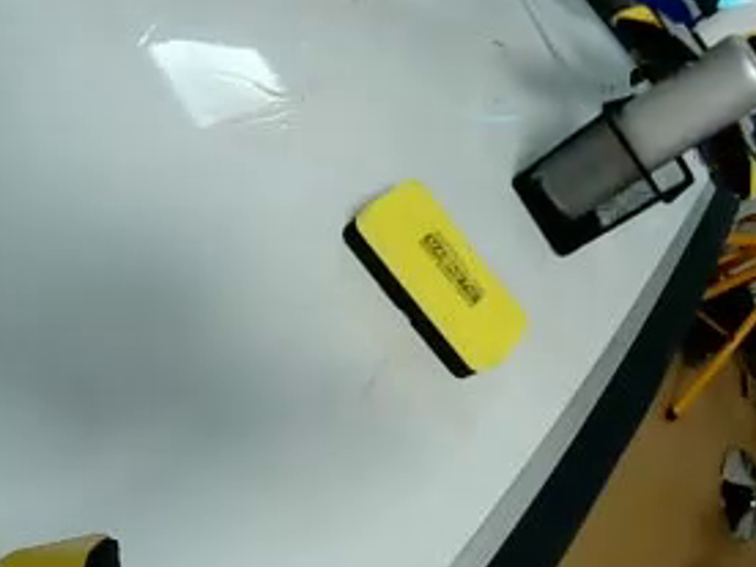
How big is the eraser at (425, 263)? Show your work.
True size ≈ 11.3 cm
Edge pixels: (374, 198), (503, 361)
Apparent size = √((503 - 374)² + (361 - 198)²) = 208 px
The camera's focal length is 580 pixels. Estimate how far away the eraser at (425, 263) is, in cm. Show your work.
Depth = focal length · true size / apparent size = 580 · 11.3 / 208 = 31.5 cm
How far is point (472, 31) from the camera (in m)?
0.485
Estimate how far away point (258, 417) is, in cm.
24.6
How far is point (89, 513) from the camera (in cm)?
18.4
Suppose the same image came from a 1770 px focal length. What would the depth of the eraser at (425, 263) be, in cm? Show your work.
Depth = focal length · true size / apparent size = 1770 · 11.3 / 208 = 96.2 cm
